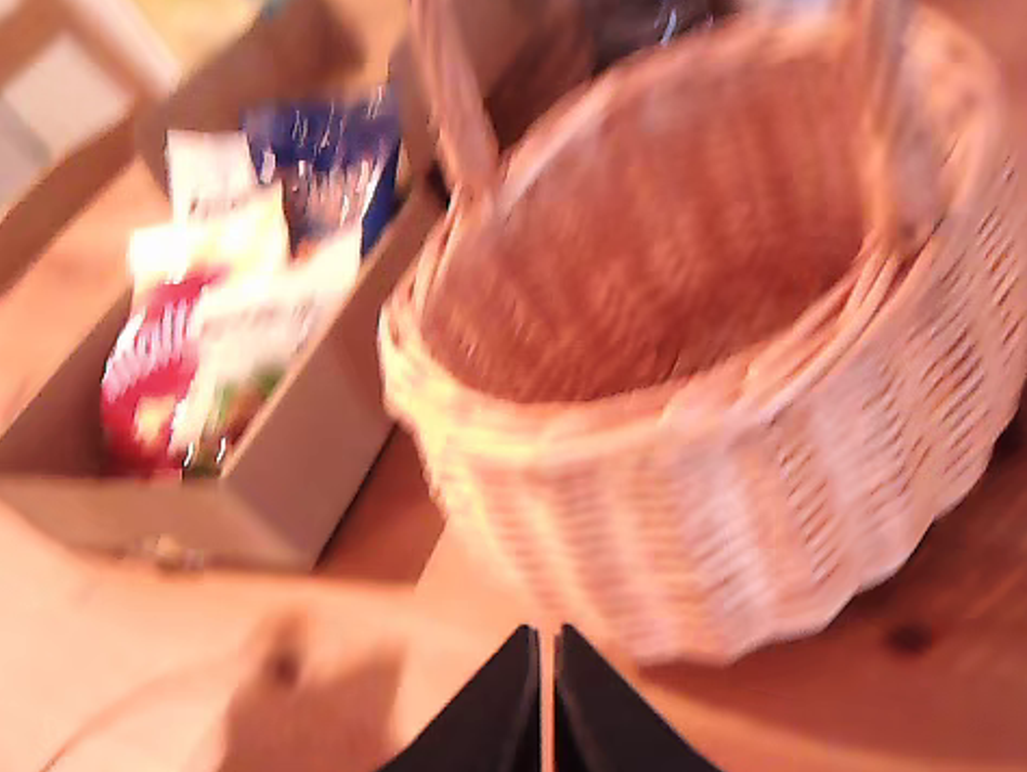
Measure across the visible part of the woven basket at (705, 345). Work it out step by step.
Physical span ≈ 22.5 cm
Edges: (705, 660), (708, 33)
Apparent span = sqrt((708 - 705)^2 + (660 - 33)^2) = 627 px
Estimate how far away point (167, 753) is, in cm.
41.5
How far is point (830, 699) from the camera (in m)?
0.305
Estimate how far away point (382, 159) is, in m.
0.507
